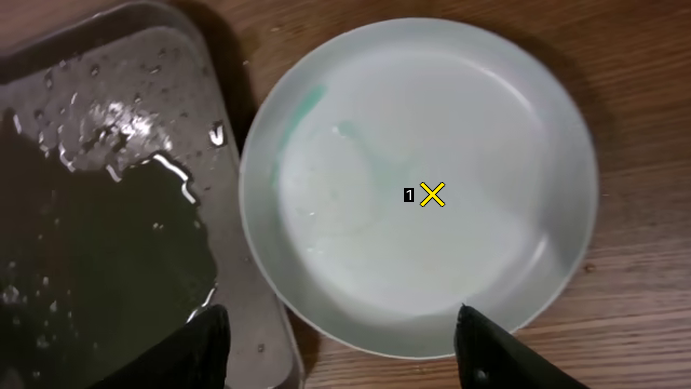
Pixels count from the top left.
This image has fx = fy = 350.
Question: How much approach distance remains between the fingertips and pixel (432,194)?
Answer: 11.9 centimetres.

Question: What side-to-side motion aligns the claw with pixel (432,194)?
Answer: Right: 5.3 centimetres.

